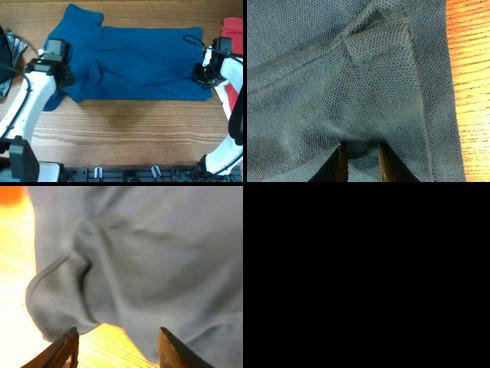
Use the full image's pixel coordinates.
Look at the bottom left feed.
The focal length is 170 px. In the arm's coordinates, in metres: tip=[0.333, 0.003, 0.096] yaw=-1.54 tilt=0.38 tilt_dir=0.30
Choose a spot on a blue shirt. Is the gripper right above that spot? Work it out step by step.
Blue shirt: pixel (160, 261)
Spot straight below the gripper: (128, 298)
Error right in the image: about 0.037 m
Error up in the image: about 0.044 m
Image right, in the arm's axes = (cos(yaw), sin(yaw)) = (cos(-1.54), sin(-1.54)) = (0.031, -1.000)
Image up, in the arm's axes = (-sin(yaw), cos(yaw)) = (1.000, 0.031)
Move = error right * image right + error up * image up = 0.037 * (0.031, -1.000) + 0.044 * (1.000, 0.031) = (0.045, -0.036) m
Goal = tip + move = (0.333, 0.003) + (0.045, -0.036) = (0.378, -0.033) m
Length of the move = sqrt(0.045^2 + (-0.036)^2) = 0.058 m
Lined up (within 0.02 m)? 0.058 >= 0.02, so no
